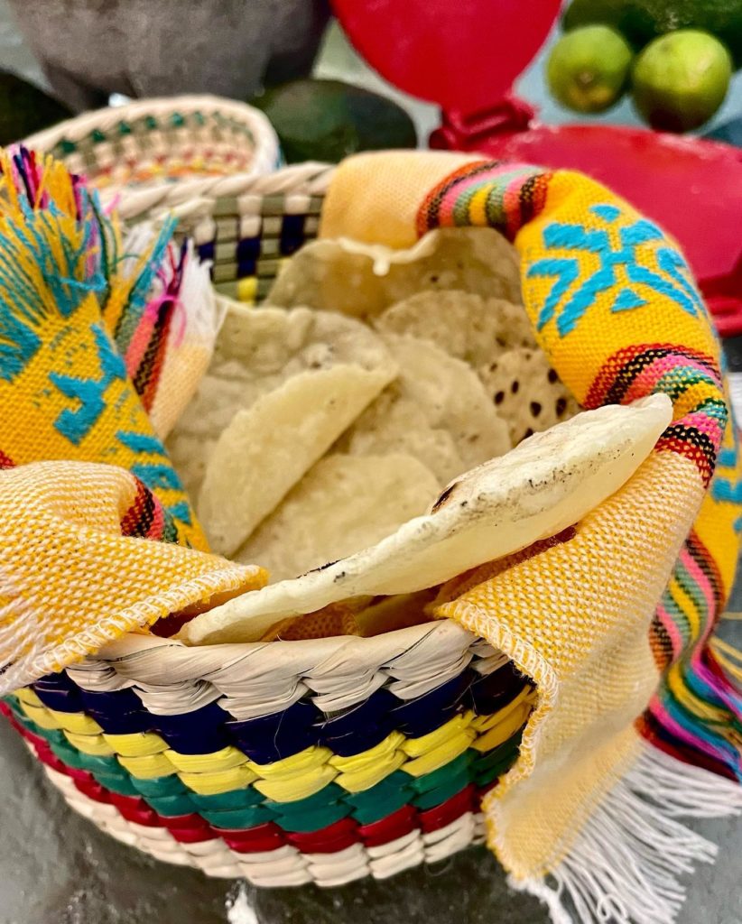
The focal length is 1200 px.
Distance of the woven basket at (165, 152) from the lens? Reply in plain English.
65.0 centimeters, roughly.

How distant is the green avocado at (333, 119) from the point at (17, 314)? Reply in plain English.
It's about 28.2 centimeters.

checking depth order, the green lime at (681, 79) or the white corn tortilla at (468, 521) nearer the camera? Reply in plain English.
That would be the white corn tortilla.

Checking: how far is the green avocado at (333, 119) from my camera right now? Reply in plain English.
I'd estimate 62.0 centimeters.

